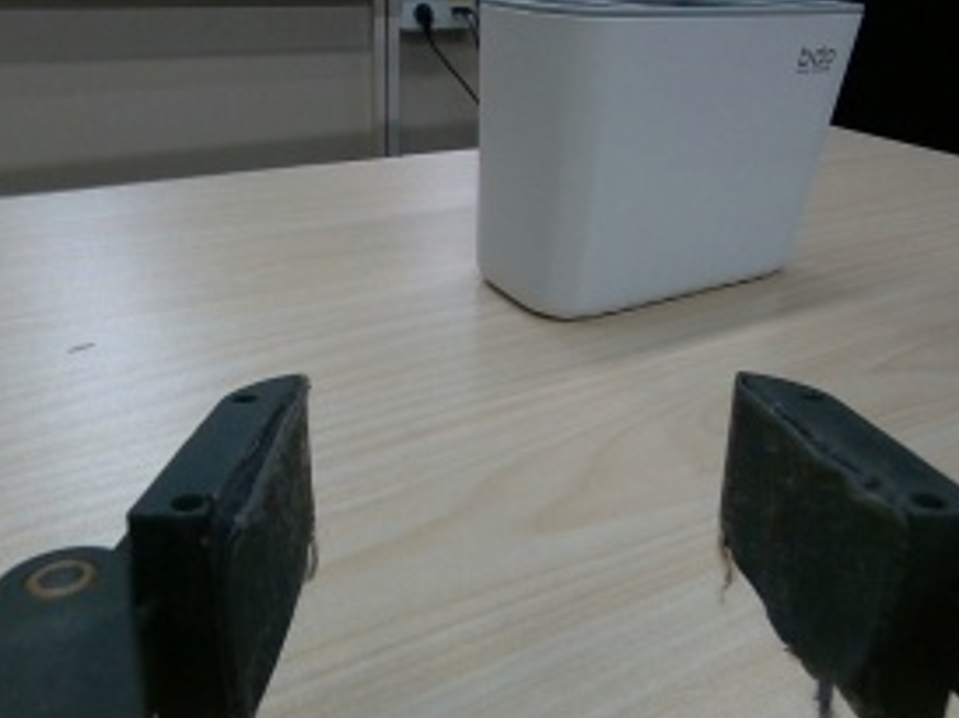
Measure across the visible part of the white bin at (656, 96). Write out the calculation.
Real span ~ 14.1 cm
Edges: (481, 155), (817, 155)
Span in the image = 817 - 481 = 336 px
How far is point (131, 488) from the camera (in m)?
0.202
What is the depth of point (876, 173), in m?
0.524
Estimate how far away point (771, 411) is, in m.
0.091
